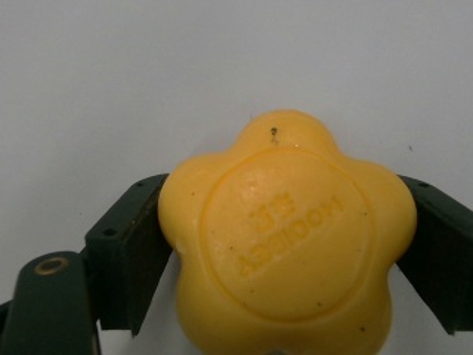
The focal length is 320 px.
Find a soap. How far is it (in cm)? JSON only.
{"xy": [288, 216], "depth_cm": 6.2}
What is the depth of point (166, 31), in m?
0.13
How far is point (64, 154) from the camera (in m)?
0.12
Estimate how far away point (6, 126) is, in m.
0.12
